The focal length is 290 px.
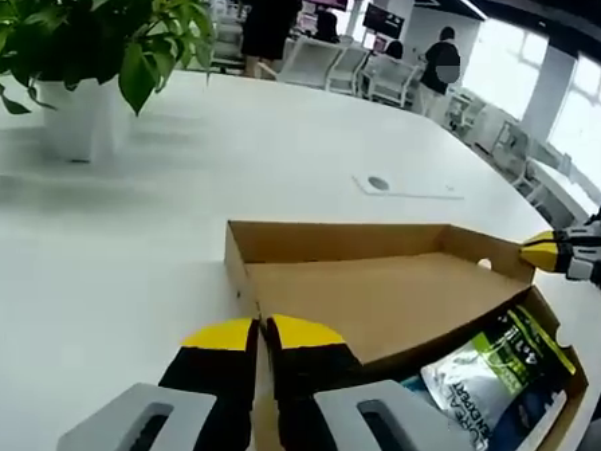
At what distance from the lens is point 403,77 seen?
2.937m

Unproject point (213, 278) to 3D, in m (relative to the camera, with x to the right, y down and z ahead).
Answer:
(-0.079, 0.050, 0.251)

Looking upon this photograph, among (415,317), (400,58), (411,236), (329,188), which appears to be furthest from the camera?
(400,58)

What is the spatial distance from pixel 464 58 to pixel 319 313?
20.838 feet

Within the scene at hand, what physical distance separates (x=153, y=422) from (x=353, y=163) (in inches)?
20.20

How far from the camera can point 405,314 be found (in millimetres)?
187

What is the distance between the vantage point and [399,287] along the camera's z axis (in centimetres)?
23.7

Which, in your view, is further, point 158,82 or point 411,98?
point 411,98

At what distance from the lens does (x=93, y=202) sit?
0.870ft

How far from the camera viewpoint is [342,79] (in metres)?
2.429

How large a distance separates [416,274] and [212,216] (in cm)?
23.0

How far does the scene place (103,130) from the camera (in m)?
0.294

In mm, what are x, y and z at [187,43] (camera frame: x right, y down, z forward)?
(-152, -249, 309)

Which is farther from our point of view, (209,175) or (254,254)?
(209,175)

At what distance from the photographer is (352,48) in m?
2.163

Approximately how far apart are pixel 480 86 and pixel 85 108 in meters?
6.021

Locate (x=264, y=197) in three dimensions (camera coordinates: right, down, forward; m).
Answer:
(-0.046, -0.035, 0.363)

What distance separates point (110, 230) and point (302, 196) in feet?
0.814

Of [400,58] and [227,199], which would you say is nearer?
[227,199]

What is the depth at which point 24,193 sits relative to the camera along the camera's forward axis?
227 mm

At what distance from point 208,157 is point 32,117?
40.8 centimetres

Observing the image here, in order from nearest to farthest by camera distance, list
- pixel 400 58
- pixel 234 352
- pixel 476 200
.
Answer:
pixel 234 352 → pixel 476 200 → pixel 400 58

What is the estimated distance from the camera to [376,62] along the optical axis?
2.817 metres
